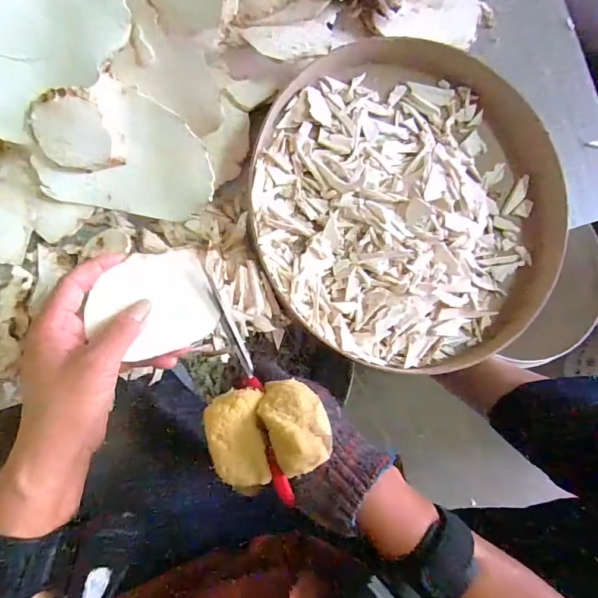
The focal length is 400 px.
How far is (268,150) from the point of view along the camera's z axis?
1.225 feet

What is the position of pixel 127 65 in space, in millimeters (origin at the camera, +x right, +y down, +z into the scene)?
(-142, -193, 330)

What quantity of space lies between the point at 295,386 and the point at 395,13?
0.349 meters

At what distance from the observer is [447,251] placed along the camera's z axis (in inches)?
15.09

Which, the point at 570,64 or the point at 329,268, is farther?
the point at 570,64

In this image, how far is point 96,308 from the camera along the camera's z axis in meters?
0.289

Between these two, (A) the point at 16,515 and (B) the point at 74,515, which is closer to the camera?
(A) the point at 16,515

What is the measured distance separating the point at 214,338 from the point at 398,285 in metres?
0.174

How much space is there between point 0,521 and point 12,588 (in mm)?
36

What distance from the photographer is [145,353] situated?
289mm

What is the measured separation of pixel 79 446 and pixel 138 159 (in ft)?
0.722

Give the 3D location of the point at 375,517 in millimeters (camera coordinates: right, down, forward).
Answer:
(52, 148, 271)

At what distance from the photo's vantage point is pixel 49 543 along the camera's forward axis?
0.236 m

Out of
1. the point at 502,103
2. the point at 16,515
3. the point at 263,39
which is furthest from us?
the point at 502,103

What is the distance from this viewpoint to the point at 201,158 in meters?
0.322

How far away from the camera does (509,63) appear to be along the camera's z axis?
44.4 cm

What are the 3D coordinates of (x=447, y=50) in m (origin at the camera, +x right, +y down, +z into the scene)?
(0.144, -0.241, 0.386)

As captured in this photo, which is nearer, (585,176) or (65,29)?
(65,29)

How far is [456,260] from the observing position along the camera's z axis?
14.94 inches

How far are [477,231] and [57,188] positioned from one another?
38.5cm

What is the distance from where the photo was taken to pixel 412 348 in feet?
1.244

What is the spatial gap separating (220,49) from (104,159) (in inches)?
5.94

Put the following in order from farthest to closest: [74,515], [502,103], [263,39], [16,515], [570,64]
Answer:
[570,64]
[502,103]
[263,39]
[74,515]
[16,515]
